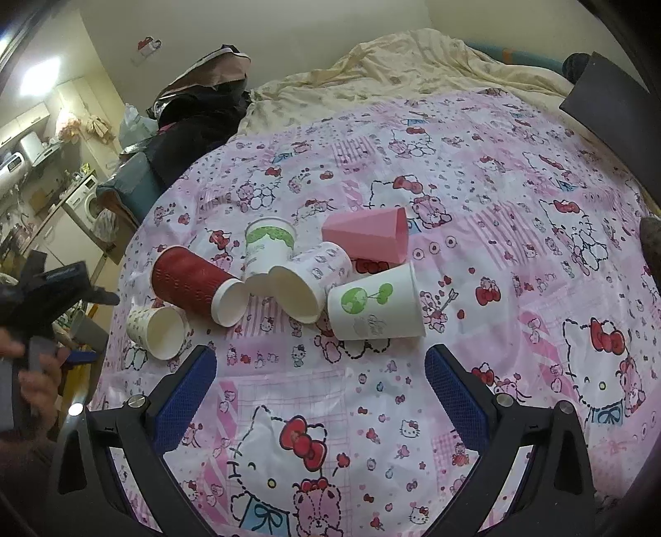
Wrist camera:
Query: distance from camera to pixel 222,244, in inches?
Result: approx. 16.2 in
Query: Give the depth of pixel 302,242 relative to the camera. In inches, please.
Result: approx. 14.0 in
Query: Find the distance between pixel 237,347 and the camera. In inches, please.
Result: approx. 11.0 in
Query: Is pixel 271,291 set back farther from the camera than pixel 236,409? Yes or no?
Result: yes
